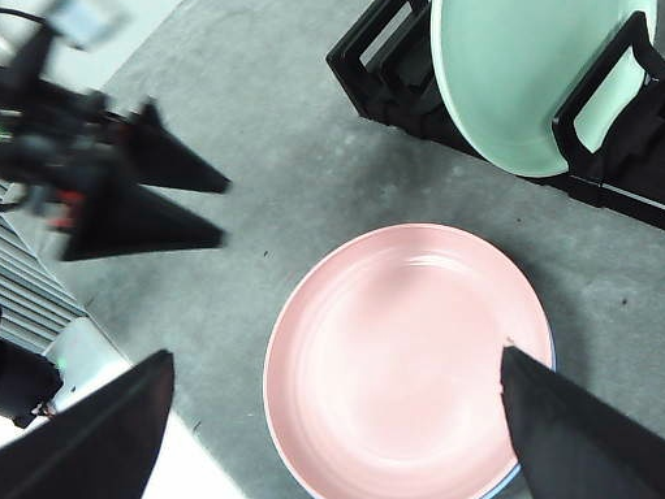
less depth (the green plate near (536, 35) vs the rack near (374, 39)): The green plate
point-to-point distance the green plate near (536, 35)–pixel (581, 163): 9.3 cm
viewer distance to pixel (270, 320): 50.4 cm
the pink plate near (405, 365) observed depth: 41.5 cm
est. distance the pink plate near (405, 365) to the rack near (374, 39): 30.1 cm
